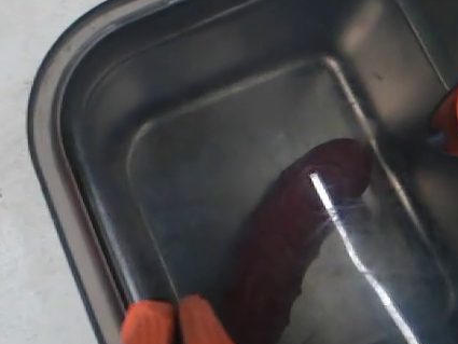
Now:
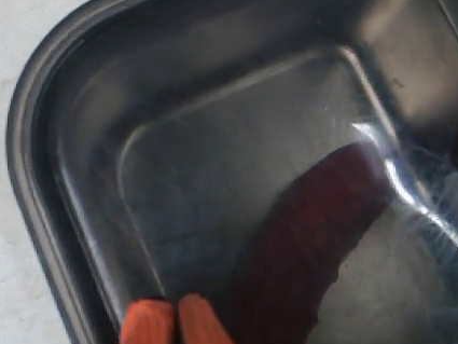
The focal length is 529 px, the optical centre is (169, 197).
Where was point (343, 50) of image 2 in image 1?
[327, 59]
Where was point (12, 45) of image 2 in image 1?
[34, 50]
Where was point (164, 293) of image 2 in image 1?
[167, 274]
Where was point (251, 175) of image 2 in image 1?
[244, 167]
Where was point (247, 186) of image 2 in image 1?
[240, 177]
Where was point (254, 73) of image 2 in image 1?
[248, 78]
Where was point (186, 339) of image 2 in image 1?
on the gripper
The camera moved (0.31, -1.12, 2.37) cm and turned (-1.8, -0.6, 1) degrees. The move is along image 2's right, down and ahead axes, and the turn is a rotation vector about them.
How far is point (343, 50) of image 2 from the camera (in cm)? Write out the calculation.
In image 1: (327, 59)
Lens distortion: small
With the camera's turn undone = (327, 59) rotated by (1.8, 0.6, -1) degrees = (332, 38)
Shift in y = 38 - 50 = -12 px
Pixels from centre = 38 - 197 = -159 px
Depth = (focal length * move down - pixels from centre * move ahead) / shift = (529 * (-1.12) - (-159) * 2.37) / (-12) = (-592.48 - (-376.83)) / (-12) = -215.65 / (-12) = 18.0 cm
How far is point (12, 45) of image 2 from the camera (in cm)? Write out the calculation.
In image 1: (34, 50)
Lens distortion: small
With the camera's turn undone = (34, 50) rotated by (1.8, 0.6, -1) degrees = (36, 35)
Shift in x = 36 - 12 = 24 px
Pixels from centre = 36 - 169 = -133 px
Depth = (focal length * move right - pixels from centre * move ahead) / shift = (529 * 0.31 - (-133) * 2.37) / 24 = (163.99 - (-315.21)) / 24 = 479.2 / 24 = 20.0 cm
